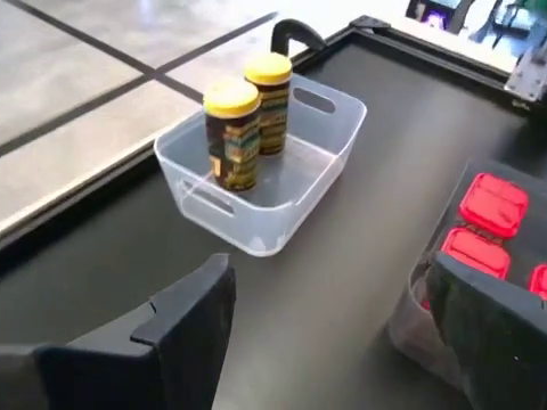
> So how far away from us is pixel column 507, row 180 in this picture?
A. 13.0 inches
B. 26.6 inches
A
> What's the depth of pixel column 187, row 193 in this frame?
A. 7.5 inches
B. 13.4 inches
B
> Is it the case that pixel column 407, row 139 lies farther from the camera than pixel column 147, row 67?
A. Yes
B. No
B
